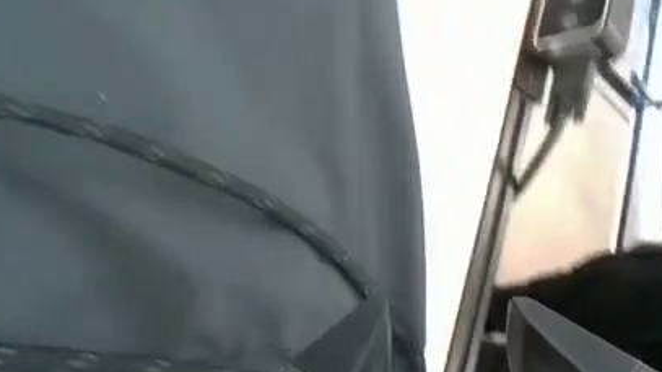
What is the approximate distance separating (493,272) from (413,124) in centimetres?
10.0

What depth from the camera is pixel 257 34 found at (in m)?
0.223

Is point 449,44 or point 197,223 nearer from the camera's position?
point 197,223

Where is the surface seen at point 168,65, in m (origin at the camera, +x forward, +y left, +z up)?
(0.200, 0.057, 0.042)

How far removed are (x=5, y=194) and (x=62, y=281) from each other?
0.103 feet

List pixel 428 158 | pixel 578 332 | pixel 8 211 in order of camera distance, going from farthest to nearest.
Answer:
pixel 428 158 > pixel 8 211 > pixel 578 332

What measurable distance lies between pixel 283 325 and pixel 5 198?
0.344 ft

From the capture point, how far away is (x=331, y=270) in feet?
0.762

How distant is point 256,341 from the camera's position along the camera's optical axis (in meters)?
0.210

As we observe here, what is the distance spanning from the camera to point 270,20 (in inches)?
8.90

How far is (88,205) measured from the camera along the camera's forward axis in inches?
7.17

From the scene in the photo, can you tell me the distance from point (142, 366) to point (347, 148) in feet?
0.395

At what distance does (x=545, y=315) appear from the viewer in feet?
0.289

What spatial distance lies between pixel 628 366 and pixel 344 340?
0.139 feet

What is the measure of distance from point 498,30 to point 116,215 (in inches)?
9.19

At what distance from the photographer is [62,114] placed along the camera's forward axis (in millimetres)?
180

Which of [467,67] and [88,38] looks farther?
[467,67]

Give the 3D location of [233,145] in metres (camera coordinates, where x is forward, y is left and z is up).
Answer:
(0.212, 0.037, 0.015)

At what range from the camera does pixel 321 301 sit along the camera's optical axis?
228 millimetres

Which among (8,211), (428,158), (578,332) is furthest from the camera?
(428,158)

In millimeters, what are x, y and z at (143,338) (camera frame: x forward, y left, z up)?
(189, 65, -54)

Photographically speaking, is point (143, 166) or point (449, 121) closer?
point (143, 166)

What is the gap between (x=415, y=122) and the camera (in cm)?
26.8
